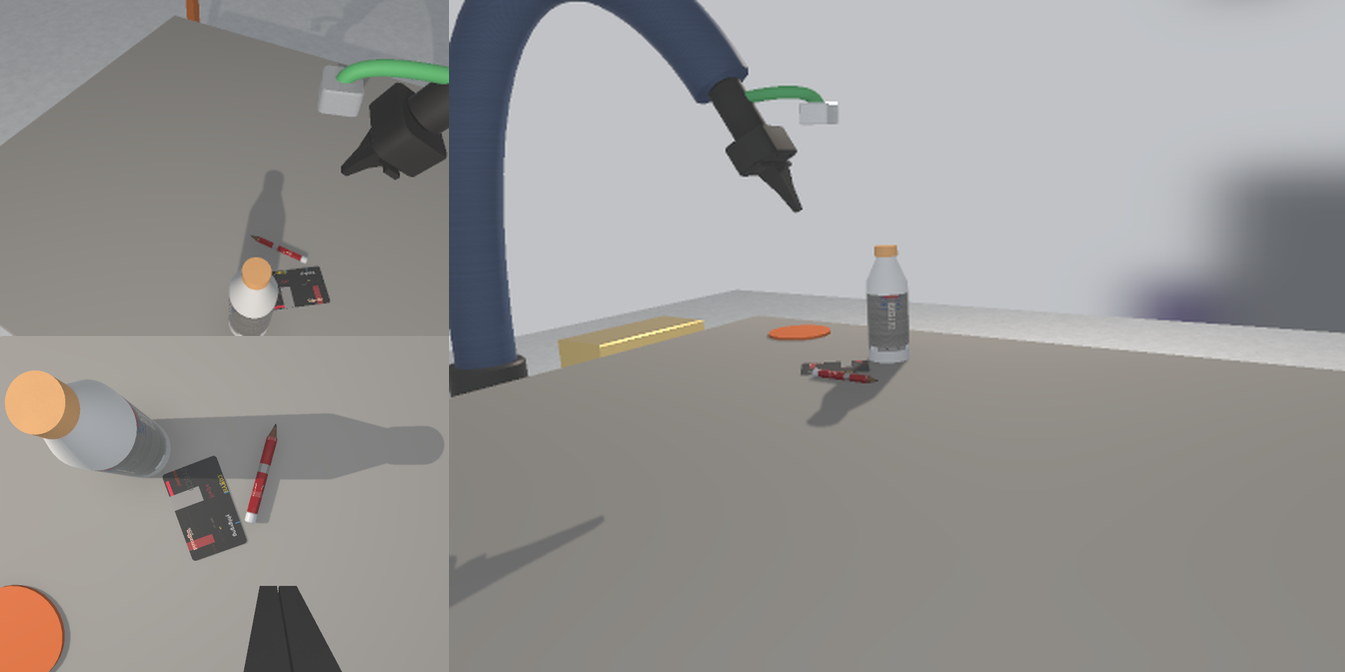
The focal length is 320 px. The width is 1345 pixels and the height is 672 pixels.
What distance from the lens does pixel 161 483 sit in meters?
0.298

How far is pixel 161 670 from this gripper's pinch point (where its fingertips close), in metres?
0.260

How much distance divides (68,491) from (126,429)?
0.149 metres

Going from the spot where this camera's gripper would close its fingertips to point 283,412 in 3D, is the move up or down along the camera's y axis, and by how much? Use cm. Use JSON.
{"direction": "up", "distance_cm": 10.8}

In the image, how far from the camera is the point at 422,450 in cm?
27.8

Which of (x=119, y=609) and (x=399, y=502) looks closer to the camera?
(x=399, y=502)

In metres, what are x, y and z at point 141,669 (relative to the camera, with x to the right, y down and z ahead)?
(-0.079, 0.159, 0.304)

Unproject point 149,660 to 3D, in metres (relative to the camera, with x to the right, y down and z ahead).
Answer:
(-0.071, 0.149, 0.303)

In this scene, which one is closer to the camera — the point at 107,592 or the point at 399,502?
the point at 399,502

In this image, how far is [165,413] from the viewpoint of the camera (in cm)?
29.5

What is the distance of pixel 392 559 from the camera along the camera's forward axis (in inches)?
11.13

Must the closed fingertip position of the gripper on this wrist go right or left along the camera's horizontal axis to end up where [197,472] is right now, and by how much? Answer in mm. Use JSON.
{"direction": "left", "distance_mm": 40}

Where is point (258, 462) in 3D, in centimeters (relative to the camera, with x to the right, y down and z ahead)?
(3.1, -3.8, 29.0)

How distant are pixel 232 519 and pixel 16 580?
221mm

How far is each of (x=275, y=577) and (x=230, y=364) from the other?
199mm

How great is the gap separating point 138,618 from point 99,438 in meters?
0.192

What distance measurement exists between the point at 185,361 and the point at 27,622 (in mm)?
291

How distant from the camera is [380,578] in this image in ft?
0.932

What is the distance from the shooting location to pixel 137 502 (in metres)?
0.300

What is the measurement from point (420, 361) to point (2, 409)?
0.389 metres

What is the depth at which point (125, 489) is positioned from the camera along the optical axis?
0.301 meters

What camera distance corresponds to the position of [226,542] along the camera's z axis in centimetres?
29.3

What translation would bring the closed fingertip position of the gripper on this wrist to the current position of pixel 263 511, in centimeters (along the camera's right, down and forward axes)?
(2.1, -2.0, 19.8)

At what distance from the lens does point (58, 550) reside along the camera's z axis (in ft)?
1.009
